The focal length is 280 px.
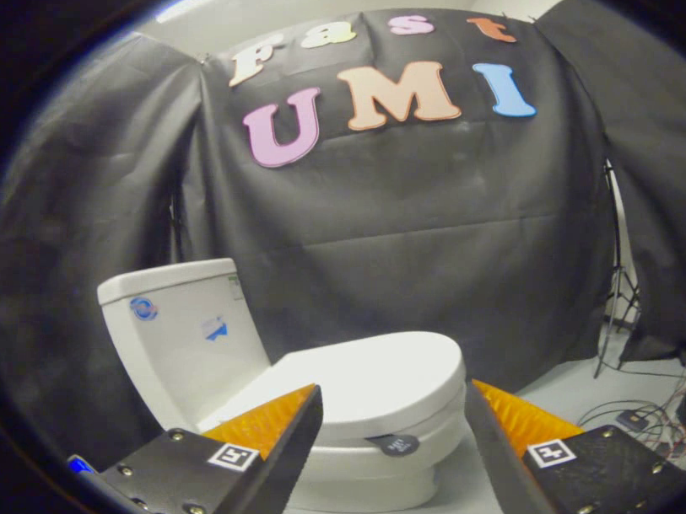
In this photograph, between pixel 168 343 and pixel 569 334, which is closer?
pixel 168 343

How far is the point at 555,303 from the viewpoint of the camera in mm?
677

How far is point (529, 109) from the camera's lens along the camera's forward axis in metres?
0.649

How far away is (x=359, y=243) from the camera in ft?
2.732

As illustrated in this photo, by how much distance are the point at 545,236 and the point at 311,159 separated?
78.9 centimetres

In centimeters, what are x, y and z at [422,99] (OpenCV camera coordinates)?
(22.0, -59.7, 73.8)

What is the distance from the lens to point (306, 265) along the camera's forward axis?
884 mm

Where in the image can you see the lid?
[365,375]

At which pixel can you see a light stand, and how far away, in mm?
(618,291), 651 mm

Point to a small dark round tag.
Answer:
(393, 445)

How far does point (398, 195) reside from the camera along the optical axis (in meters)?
0.800

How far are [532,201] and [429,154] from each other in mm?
353

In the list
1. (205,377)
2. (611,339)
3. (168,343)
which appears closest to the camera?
(168,343)

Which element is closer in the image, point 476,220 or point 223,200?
point 476,220

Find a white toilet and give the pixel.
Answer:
(348, 468)

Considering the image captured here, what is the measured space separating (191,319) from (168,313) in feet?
0.224

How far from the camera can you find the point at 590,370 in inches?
27.19

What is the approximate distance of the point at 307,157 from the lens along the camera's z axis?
2.849 feet

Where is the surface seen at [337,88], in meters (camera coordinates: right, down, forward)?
(-0.058, -0.677, 0.796)

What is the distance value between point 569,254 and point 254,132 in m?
1.207

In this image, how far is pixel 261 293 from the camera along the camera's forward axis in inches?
36.90
